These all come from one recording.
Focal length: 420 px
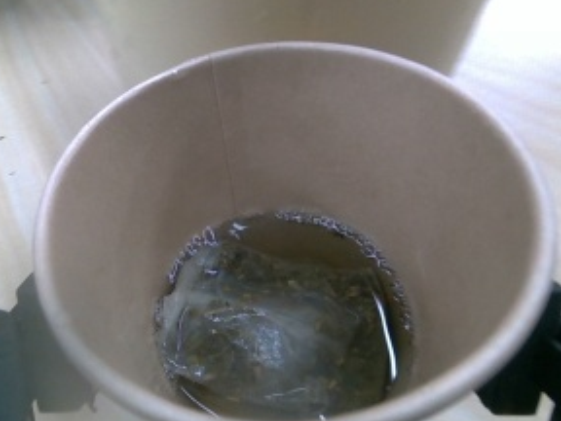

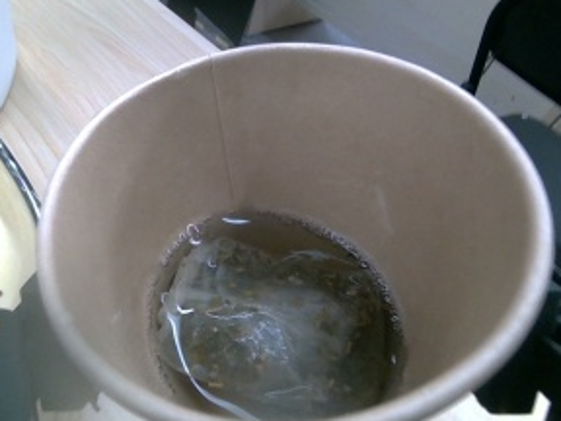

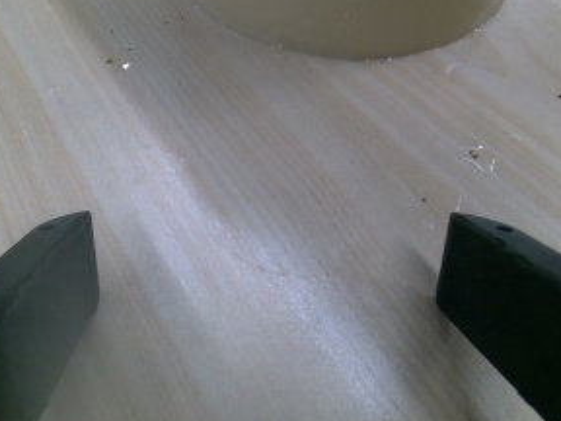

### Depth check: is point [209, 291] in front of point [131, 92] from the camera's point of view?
yep

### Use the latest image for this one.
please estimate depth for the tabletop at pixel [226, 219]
0.111m

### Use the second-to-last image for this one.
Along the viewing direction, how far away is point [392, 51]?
1.539m

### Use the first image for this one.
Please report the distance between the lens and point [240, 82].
0.113m

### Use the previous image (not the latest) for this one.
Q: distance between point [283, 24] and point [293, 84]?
2.065m

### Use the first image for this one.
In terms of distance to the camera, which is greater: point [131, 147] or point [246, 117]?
point [246, 117]

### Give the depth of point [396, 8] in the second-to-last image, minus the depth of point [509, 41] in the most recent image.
1.315m

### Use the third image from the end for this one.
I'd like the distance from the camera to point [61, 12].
0.299m

